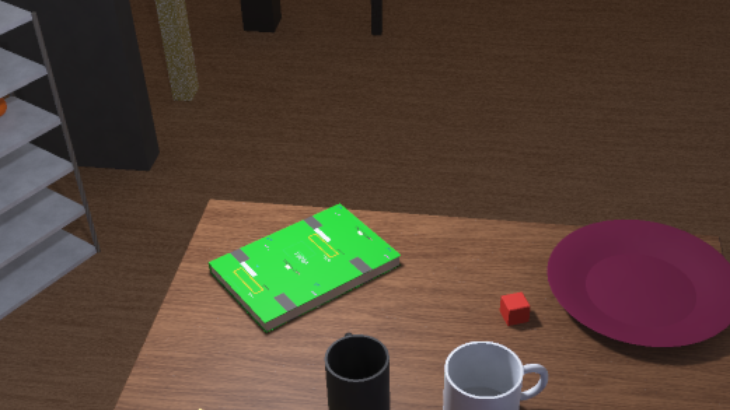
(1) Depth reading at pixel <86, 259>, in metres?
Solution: 2.66 m
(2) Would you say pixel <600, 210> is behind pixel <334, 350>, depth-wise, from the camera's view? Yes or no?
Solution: yes
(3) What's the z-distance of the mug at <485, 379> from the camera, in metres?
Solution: 1.12 m
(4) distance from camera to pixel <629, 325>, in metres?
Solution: 1.20 m
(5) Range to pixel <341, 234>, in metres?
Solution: 1.35 m
